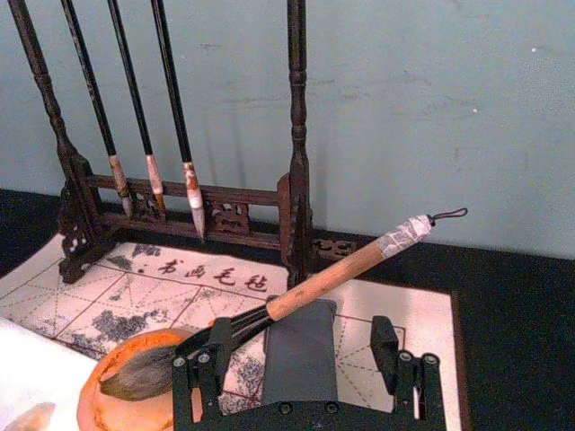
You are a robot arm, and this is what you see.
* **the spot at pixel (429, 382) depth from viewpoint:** 0.128 meters
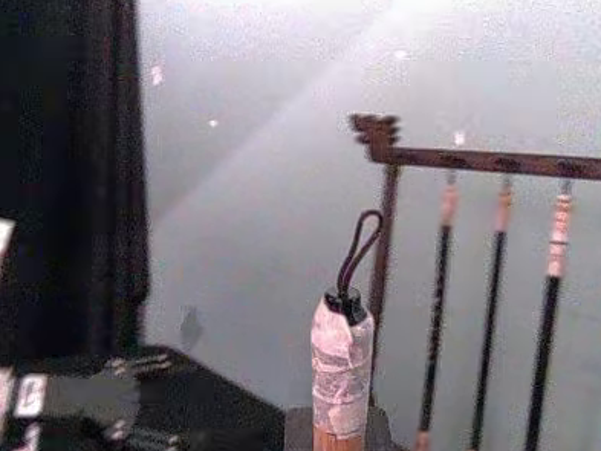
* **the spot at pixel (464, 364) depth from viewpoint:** 0.579 meters
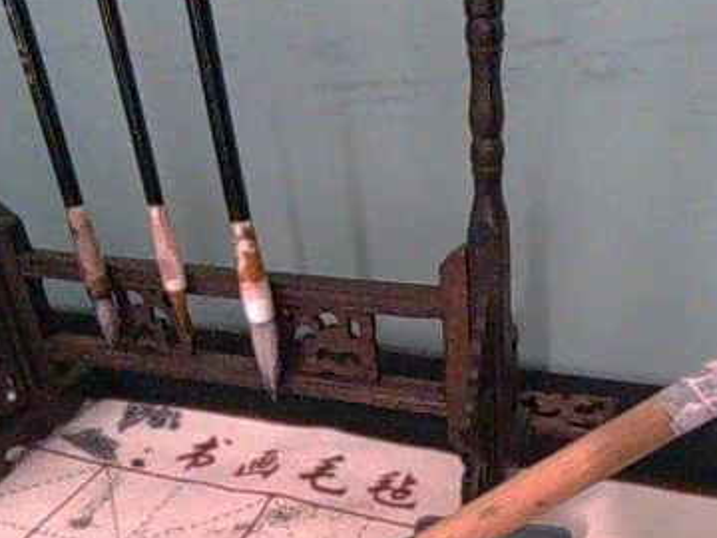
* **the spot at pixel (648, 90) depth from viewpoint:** 0.364 meters
